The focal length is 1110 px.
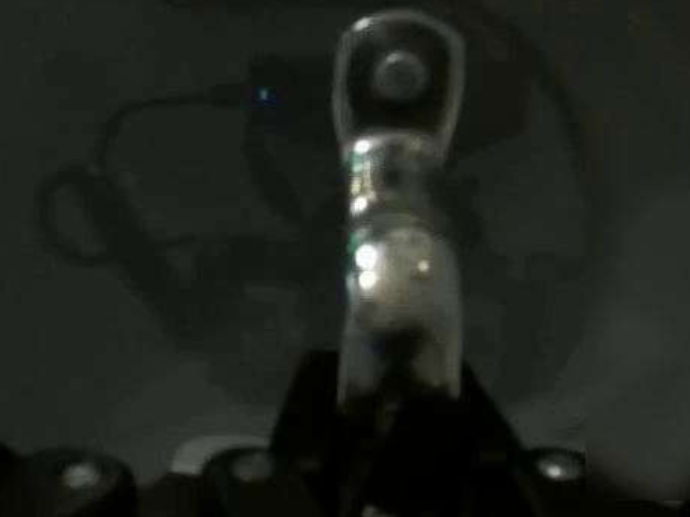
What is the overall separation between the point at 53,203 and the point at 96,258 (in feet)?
0.045

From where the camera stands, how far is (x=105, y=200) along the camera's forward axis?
0.216 m

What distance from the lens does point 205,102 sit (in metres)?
0.213

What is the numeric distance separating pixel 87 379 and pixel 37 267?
0.083 ft

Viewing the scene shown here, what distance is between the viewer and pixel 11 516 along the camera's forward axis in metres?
0.109

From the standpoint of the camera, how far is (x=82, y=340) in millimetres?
221

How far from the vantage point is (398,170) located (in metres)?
0.175

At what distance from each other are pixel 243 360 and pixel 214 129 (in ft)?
0.151

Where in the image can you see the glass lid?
(169, 226)

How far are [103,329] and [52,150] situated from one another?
0.123ft

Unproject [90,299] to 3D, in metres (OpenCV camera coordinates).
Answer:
(-0.052, 0.008, 0.220)

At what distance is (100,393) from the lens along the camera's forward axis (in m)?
0.223

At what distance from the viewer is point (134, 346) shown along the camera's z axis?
0.222 m

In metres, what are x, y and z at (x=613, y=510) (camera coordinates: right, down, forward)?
(0.028, 0.027, 0.124)

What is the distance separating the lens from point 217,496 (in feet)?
0.387
